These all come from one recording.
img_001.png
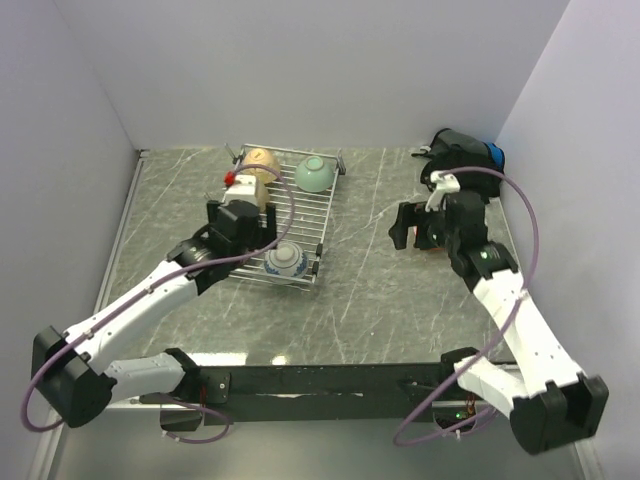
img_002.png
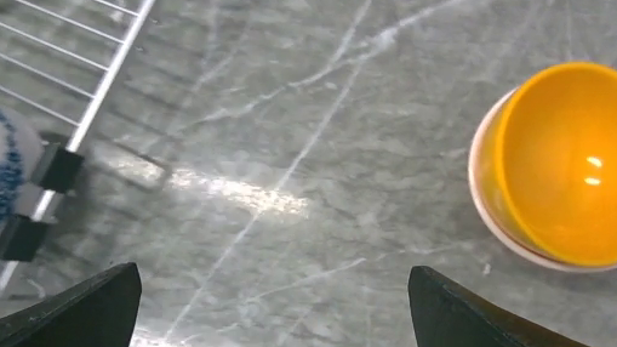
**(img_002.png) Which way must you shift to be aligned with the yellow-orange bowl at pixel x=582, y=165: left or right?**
Right

